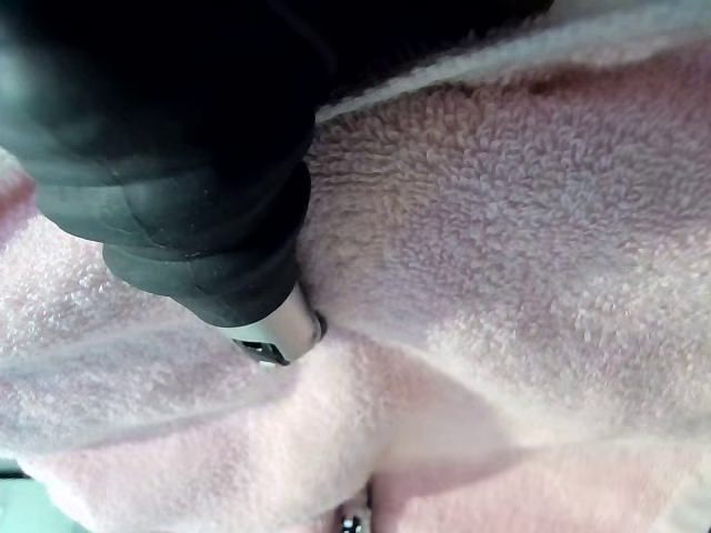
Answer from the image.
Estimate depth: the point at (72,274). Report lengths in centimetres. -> 7.6 centimetres
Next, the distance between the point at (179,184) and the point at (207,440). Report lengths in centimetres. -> 11.5 centimetres
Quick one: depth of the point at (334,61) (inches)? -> 2.6 inches
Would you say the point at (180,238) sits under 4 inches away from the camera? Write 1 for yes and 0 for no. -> 1
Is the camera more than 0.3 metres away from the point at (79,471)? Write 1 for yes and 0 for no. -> 0
